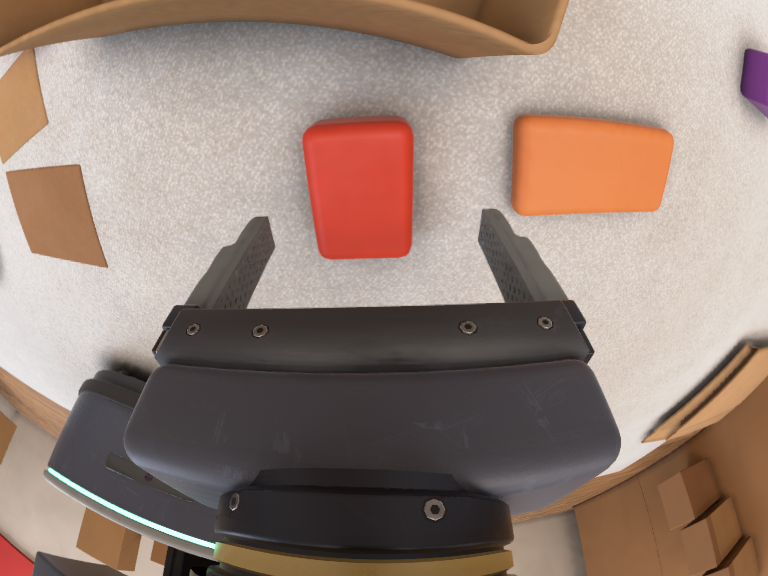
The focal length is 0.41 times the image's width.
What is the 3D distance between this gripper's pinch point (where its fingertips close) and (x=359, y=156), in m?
0.051

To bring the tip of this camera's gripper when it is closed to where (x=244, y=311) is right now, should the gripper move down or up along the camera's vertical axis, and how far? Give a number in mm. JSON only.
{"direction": "down", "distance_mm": 38}

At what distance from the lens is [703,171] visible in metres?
0.190

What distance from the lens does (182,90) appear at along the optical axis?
168 millimetres

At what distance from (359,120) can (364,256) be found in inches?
3.73

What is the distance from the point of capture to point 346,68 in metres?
0.171

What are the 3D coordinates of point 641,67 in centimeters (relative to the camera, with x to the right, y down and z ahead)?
(20.4, -17.5, 14.5)

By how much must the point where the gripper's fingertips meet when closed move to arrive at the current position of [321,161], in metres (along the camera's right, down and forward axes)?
(-0.033, -0.045, 0.018)

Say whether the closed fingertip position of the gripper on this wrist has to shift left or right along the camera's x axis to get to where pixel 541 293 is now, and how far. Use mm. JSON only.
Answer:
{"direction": "right", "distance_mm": 59}

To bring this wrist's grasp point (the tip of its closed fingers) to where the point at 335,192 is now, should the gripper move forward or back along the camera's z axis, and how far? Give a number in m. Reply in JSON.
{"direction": "forward", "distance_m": 0.032}

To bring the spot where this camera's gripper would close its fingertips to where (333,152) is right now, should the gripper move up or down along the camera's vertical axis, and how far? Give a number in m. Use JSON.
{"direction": "up", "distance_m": 0.049}

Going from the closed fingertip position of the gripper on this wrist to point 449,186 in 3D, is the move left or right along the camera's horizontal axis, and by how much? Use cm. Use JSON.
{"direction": "right", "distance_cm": 5.4}

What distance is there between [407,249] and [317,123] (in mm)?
106

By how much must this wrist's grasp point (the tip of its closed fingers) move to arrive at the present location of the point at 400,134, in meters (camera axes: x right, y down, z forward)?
(0.015, -0.058, 0.009)

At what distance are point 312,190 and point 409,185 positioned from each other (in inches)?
2.45

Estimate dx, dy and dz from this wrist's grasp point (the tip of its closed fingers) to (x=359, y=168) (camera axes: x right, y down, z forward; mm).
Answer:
(-10, -41, 22)

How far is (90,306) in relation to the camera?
0.310 metres

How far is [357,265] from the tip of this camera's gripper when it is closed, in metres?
0.114

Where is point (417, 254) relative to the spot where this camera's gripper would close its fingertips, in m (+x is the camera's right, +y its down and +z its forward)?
(0.033, 0.004, 0.105)

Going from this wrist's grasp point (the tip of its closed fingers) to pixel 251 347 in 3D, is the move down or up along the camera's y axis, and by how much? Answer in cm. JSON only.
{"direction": "down", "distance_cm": 4.6}
